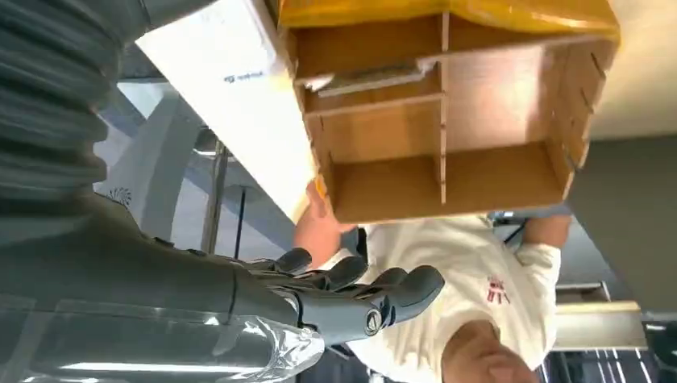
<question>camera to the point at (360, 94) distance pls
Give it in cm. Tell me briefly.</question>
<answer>About 24.2 centimeters from the camera.</answer>
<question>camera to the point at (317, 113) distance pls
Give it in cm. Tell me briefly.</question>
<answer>About 24.4 centimeters from the camera.</answer>
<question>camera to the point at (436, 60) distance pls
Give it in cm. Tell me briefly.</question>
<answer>About 21.3 centimeters from the camera.</answer>
